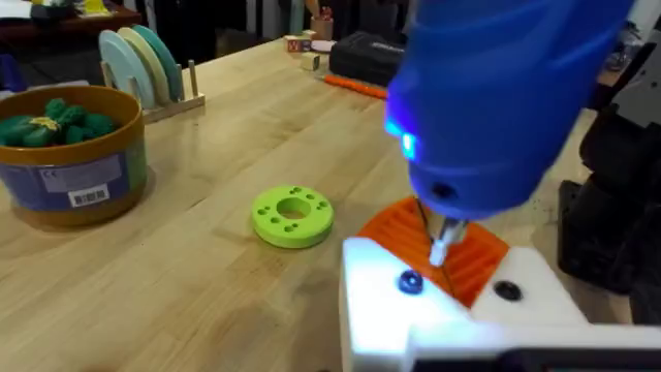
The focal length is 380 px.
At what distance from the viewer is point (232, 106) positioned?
2.093 ft

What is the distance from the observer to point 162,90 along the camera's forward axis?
550 millimetres

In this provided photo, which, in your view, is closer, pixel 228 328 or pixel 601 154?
pixel 228 328

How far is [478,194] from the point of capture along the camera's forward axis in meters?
0.122

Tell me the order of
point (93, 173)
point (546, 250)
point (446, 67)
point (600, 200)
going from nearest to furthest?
point (446, 67) < point (93, 173) < point (600, 200) < point (546, 250)

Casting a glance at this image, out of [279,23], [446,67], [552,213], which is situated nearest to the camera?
[446,67]

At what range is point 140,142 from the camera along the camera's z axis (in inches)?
15.23

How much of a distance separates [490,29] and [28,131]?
1.315 ft

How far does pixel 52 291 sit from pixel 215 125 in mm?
325

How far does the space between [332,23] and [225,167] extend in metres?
0.689

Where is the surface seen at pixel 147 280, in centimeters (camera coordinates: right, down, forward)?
(-16.2, 8.1, 33.7)

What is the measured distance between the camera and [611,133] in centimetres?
36.3

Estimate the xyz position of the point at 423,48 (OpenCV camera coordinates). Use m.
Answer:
(0.028, -0.041, 0.108)

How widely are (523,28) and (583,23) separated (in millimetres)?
14

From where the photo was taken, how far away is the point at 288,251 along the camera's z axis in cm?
38.4

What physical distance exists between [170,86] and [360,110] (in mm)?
321

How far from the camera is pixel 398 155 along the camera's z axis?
570mm

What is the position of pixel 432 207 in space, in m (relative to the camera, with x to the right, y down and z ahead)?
(0.037, 0.006, 0.134)

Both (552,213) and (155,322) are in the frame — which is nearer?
(155,322)

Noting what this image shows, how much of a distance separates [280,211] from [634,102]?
13.98 inches

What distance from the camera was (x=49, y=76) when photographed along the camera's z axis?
141.3 cm

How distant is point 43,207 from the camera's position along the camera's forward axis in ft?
1.138
